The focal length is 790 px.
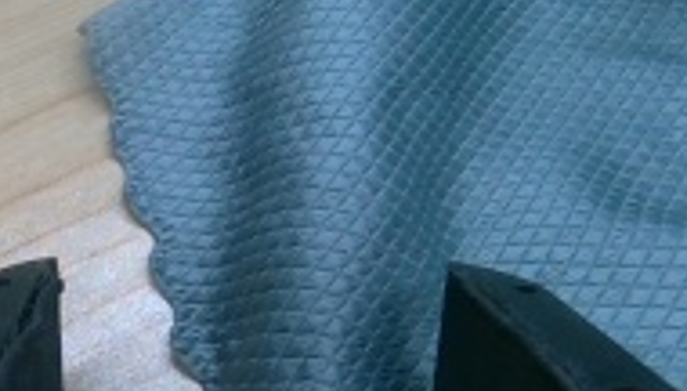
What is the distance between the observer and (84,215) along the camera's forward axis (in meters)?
0.120

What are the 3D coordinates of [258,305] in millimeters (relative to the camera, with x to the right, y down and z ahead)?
(-12, 15, 110)

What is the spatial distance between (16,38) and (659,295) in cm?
11.7

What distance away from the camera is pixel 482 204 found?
0.446ft

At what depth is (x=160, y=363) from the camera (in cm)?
10.8

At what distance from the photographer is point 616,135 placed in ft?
0.491

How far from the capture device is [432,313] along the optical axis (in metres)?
0.112

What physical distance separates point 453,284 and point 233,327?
1.32 inches

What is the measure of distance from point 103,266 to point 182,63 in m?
0.044

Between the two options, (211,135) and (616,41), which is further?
(616,41)

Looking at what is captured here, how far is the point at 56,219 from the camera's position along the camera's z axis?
119 millimetres

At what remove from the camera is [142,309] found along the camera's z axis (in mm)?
112

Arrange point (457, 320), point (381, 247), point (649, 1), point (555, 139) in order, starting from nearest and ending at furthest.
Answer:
point (457, 320)
point (381, 247)
point (555, 139)
point (649, 1)

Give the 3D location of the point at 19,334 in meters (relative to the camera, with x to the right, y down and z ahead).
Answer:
(-0.032, 0.014, 0.074)

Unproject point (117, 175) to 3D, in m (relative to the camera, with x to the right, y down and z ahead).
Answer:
(-0.037, -0.004, 0.126)

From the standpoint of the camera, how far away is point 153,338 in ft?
0.361

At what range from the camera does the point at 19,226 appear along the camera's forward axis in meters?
0.117

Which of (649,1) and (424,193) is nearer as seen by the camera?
(424,193)

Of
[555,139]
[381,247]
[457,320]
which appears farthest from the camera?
[555,139]

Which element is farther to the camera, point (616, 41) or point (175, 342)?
point (616, 41)

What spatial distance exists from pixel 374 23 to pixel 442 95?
0.055 feet

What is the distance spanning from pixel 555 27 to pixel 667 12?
2.3 centimetres

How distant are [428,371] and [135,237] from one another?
4.9 cm
